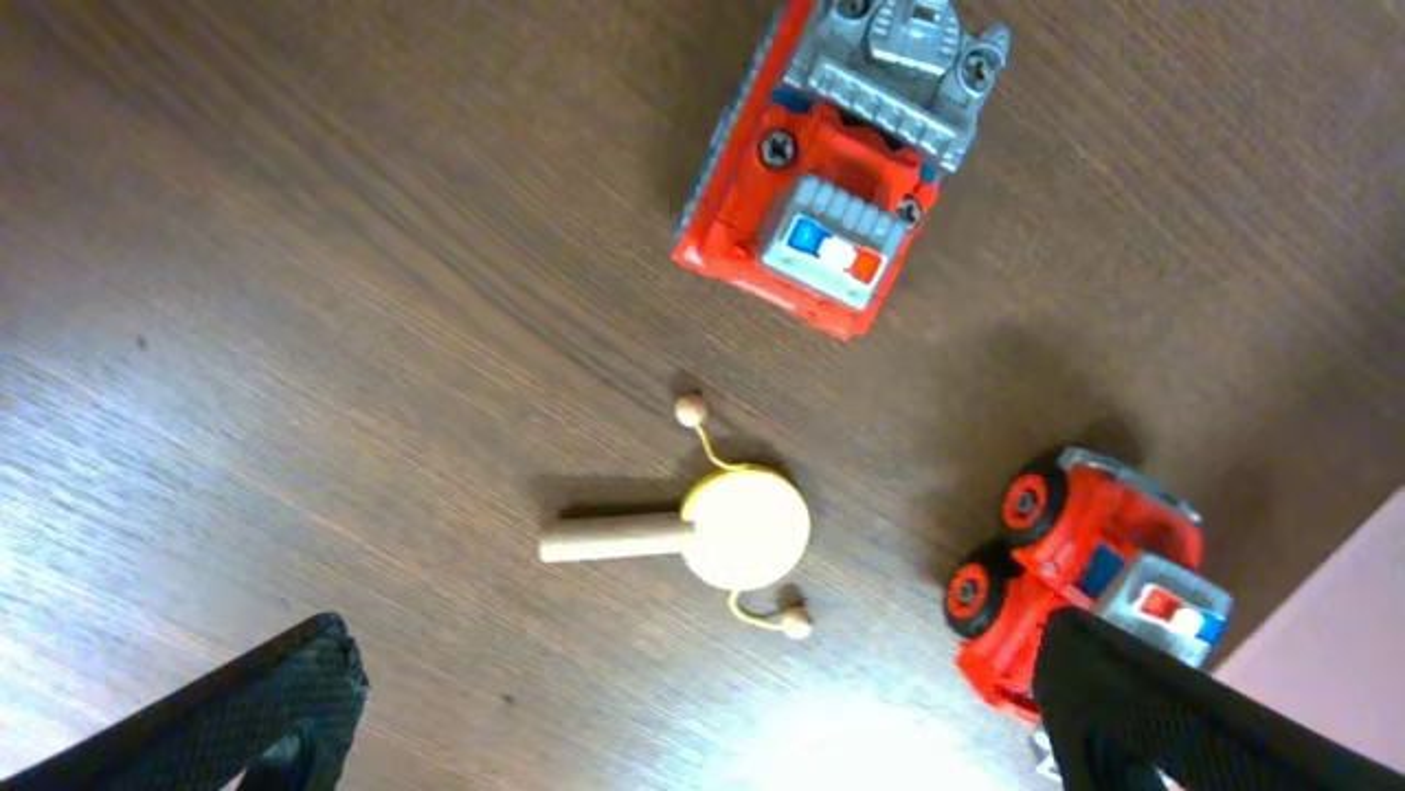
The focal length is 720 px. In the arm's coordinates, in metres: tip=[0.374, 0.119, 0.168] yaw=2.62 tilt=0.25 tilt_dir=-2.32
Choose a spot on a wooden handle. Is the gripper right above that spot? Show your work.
Wooden handle: pixel (642, 535)
Where the gripper would land: (676, 384)
Gap right in the image ≈ -0.013 m
Gap up in the image ≈ -0.055 m
Image right, in the arm's axes = (cos(yaw), sin(yaw)) = (cos(2.62), sin(2.62)) = (-0.867, 0.498)
Image up, in the arm's axes = (-sin(yaw), cos(yaw)) = (-0.498, -0.867)
Move = gap right * image right + gap up * image up = -0.013 * (-0.867, 0.498) + (-0.055) * (-0.498, -0.867) = (0.039, 0.041) m
New position = tip + move = (0.374, 0.119) + (0.039, 0.041) = (0.413, 0.160) m
Length of the move = sqrt(0.039^2 + 0.041^2) = 0.057 m
Lined up (within 0.02 m)? 0.057 >= 0.02, so no
